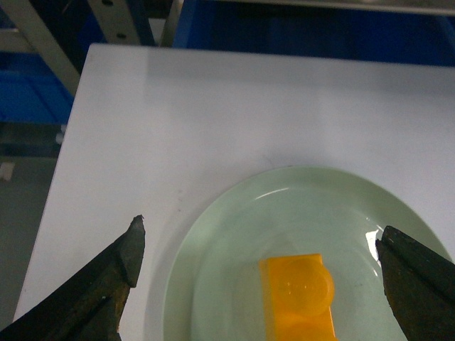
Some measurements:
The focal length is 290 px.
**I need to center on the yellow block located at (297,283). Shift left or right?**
right

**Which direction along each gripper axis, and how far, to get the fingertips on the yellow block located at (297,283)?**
right by 2.1 cm / down by 4.0 cm / forward by 1.3 cm

